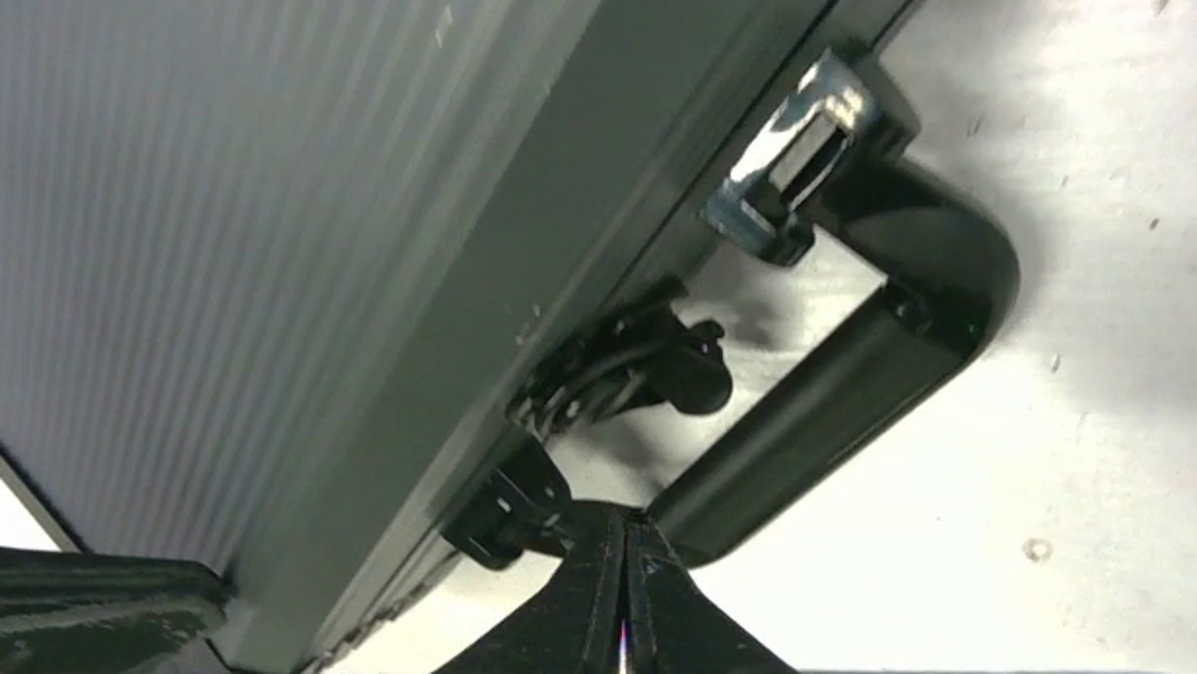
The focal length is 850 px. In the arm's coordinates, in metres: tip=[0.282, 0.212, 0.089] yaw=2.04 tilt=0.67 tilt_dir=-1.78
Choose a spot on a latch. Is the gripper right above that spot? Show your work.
Latch: at (628, 368)
Where the gripper would land: (759, 414)
Gap right in the image: about -0.018 m
Gap up in the image: about 0.017 m
Image right, in the arm's axes = (cos(yaw), sin(yaw)) = (cos(2.04), sin(2.04)) = (-0.452, 0.892)
Image up, in the arm's axes = (-sin(yaw), cos(yaw)) = (-0.892, -0.452)
Move = gap right * image right + gap up * image up = -0.018 * (-0.452, 0.892) + 0.017 * (-0.892, -0.452) = (-0.007, -0.024) m
Target = tip + move = (0.282, 0.212) + (-0.007, -0.024) = (0.275, 0.188) m
Length of the move = sqrt((-0.007)^2 + (-0.024)^2) = 0.025 m
Lined up (within 0.02 m)? 0.025 >= 0.02, so no
